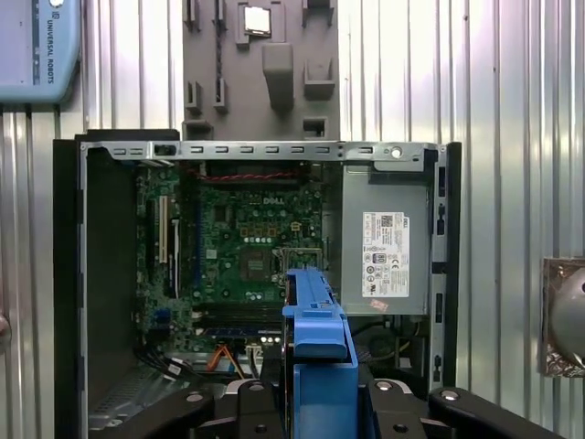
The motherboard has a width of 0.24 meters.
